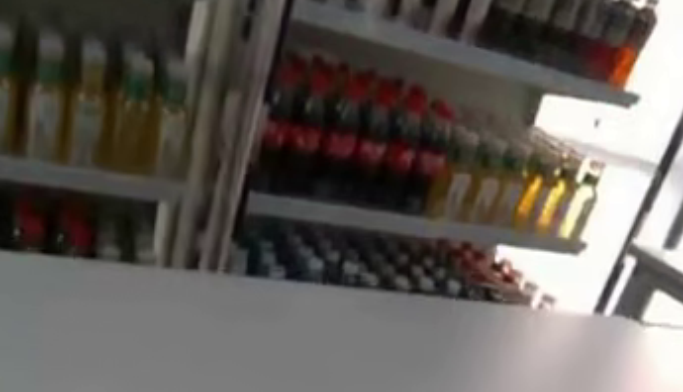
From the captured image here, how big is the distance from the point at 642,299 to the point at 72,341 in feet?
4.284

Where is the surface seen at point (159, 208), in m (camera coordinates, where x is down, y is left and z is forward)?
(0.028, 0.400, 1.407)

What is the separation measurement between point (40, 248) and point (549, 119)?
4.413 ft

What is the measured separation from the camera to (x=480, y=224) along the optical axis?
1.479m

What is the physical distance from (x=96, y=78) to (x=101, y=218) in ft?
1.069

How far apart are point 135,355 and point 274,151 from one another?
77.1cm

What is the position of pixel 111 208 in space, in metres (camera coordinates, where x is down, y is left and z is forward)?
(0.026, 0.479, 1.329)

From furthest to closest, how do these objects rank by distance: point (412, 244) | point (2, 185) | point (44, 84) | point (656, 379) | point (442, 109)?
point (412, 244)
point (442, 109)
point (2, 185)
point (44, 84)
point (656, 379)

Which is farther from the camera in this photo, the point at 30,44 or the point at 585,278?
the point at 585,278

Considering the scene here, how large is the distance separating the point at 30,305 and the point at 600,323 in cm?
70.9

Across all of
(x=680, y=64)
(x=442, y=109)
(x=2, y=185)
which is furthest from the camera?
(x=680, y=64)

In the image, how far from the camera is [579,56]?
1513 millimetres

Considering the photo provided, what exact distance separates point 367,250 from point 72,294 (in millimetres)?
1052

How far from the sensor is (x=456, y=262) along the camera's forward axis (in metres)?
1.591

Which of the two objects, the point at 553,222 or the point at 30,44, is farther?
the point at 553,222

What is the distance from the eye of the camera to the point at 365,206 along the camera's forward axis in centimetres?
135.6

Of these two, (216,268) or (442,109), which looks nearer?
(216,268)

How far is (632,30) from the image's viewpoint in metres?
1.521

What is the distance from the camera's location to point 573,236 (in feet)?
5.270

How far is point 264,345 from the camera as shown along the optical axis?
568mm

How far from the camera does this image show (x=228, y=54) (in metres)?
1.088

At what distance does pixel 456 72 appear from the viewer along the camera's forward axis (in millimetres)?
1738

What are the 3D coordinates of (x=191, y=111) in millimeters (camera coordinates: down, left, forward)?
(-148, 269, 1163)
